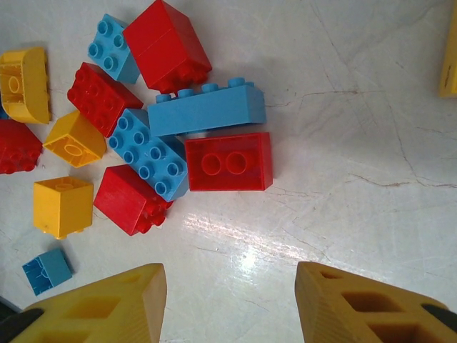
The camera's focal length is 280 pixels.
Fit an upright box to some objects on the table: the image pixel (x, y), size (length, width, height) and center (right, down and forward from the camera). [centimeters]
1. red toy brick: [127, 199], [4.4, 3.4, 3.2], [-6.3, 1.8, 19.9] cm
2. red toy brick: [101, 99], [4.9, 3.3, 2.2], [-8.9, -5.2, 20.4] cm

